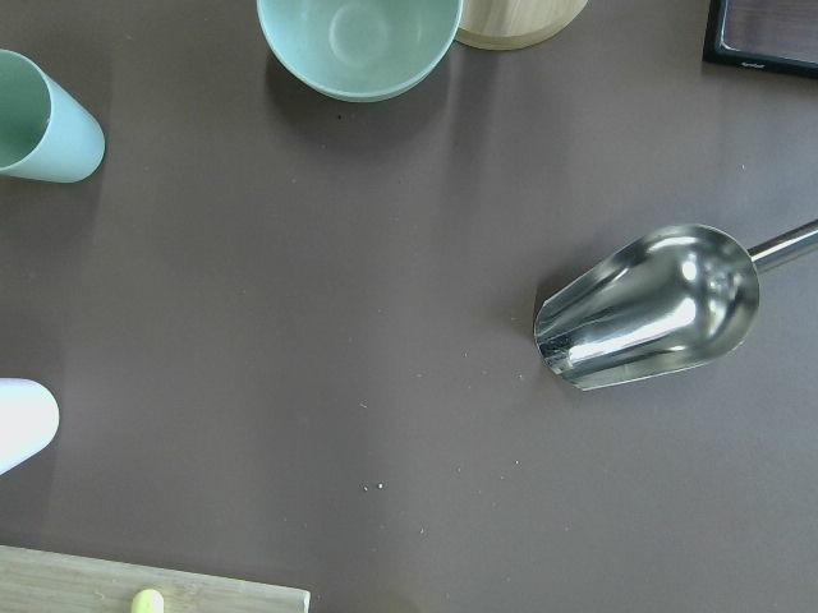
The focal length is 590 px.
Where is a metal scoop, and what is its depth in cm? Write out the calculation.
Location: (652, 307)
Edge pixels: (663, 227), (697, 365)
Span in the image = √((697 − 663)² + (365 − 227)²) = 142 px
Physical span ≈ 9.8 cm
Depth = focal length × physical span ÷ span in the image = 590 × 9.8 ÷ 142 = 40.7 cm
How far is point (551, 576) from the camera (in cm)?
43.3
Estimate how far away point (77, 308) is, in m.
0.440
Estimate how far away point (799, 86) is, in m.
0.436
